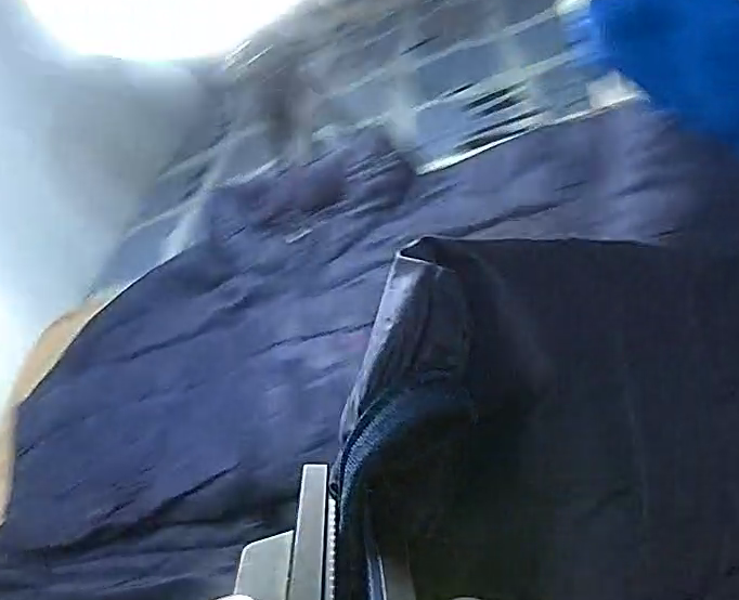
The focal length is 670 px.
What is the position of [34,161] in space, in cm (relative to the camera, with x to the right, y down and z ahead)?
(-47.6, -19.8, 84.5)

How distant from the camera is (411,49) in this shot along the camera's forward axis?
898mm

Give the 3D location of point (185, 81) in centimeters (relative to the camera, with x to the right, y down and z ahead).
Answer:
(-36.6, -44.1, 124.8)

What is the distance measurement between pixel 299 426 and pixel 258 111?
2.278 feet

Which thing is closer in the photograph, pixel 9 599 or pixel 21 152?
pixel 9 599

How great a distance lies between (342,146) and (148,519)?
0.39 m

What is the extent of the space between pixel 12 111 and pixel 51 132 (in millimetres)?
80

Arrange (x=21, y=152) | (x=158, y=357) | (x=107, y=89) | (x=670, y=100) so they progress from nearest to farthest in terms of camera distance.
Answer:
(x=670, y=100), (x=158, y=357), (x=21, y=152), (x=107, y=89)

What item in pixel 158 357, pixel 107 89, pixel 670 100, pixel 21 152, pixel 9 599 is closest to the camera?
pixel 670 100

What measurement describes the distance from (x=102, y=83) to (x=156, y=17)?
446mm

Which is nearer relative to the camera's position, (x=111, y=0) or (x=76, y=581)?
(x=76, y=581)

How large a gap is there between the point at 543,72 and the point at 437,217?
281 mm

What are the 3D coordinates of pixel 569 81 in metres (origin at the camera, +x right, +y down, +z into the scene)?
(0.209, -0.224, 0.639)

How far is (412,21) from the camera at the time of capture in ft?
3.23

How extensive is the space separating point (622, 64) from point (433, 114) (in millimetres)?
373

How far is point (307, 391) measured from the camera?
44.1 cm

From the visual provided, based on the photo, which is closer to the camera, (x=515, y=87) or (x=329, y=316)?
(x=329, y=316)

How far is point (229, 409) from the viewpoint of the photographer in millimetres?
466

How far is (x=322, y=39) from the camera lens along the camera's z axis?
111.4 cm

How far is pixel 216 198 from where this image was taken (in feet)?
2.21

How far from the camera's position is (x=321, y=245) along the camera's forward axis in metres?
0.57

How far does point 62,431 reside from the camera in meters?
0.54

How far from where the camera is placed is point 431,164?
59.5 centimetres
